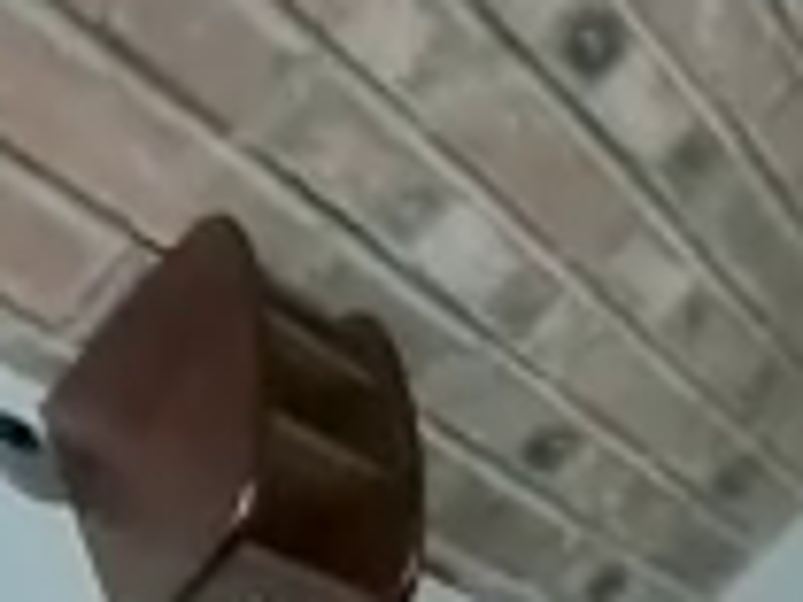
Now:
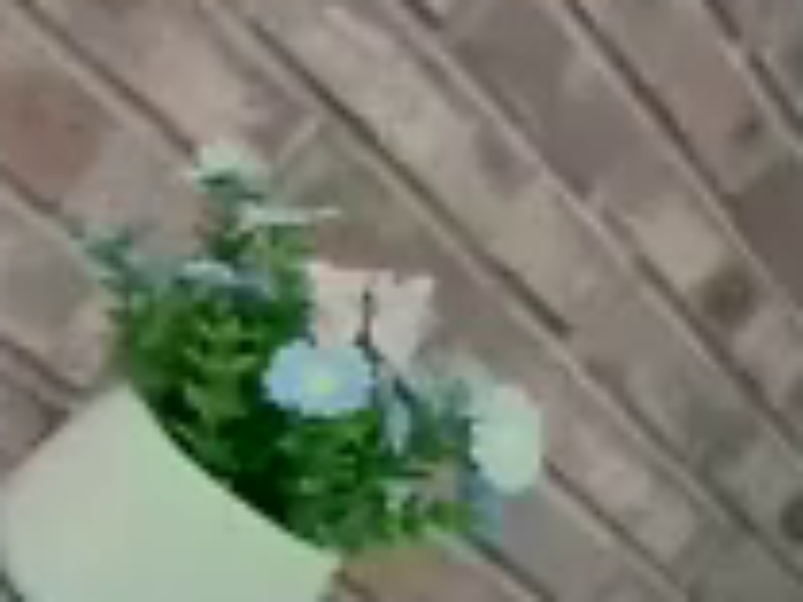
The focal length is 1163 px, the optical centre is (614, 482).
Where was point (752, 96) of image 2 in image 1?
out of view
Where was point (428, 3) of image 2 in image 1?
out of view
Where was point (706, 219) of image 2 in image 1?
out of view
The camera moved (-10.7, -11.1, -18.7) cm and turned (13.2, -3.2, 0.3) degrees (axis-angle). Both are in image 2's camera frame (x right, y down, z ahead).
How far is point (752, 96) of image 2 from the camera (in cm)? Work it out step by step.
Same point in image 1: out of view, so can't triangulate
Depth ≈ 61.0 cm
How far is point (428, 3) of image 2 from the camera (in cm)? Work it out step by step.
Same point in image 1: out of view, so can't triangulate
Depth ≈ 50.7 cm
